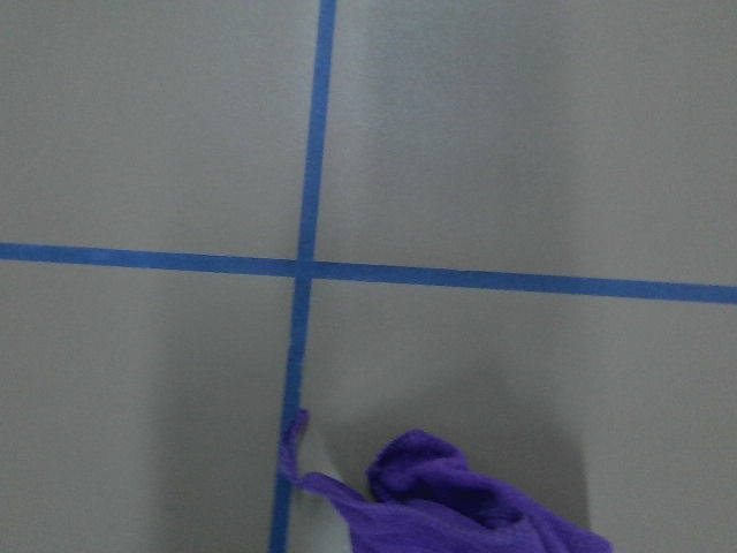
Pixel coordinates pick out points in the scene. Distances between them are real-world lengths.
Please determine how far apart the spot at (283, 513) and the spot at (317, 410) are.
approximately 0.059 meters
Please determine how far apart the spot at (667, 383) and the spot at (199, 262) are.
approximately 0.274 meters
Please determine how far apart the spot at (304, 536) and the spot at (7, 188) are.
approximately 0.268 meters
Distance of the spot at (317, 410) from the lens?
approximately 0.301 meters
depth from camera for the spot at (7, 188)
approximately 0.318 meters
